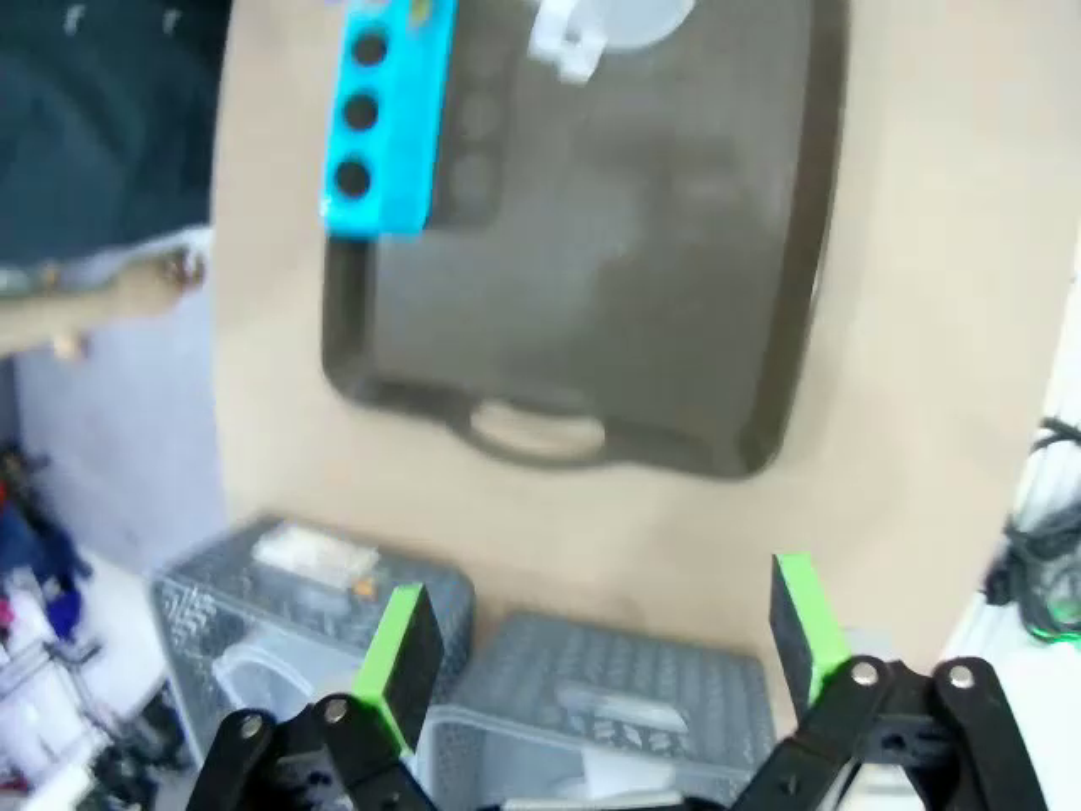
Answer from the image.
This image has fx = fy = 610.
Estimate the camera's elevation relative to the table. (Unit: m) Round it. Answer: It's 0.36 m up.
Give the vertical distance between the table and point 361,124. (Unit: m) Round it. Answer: Its height is 0.05 m.
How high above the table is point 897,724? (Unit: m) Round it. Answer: Its height is 0.28 m.
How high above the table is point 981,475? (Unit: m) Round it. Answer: It's 0.00 m up.
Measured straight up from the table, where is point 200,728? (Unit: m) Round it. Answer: Its height is 0.11 m.
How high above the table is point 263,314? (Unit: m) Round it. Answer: Its height is 0.00 m.
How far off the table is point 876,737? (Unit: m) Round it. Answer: It's 0.28 m up.
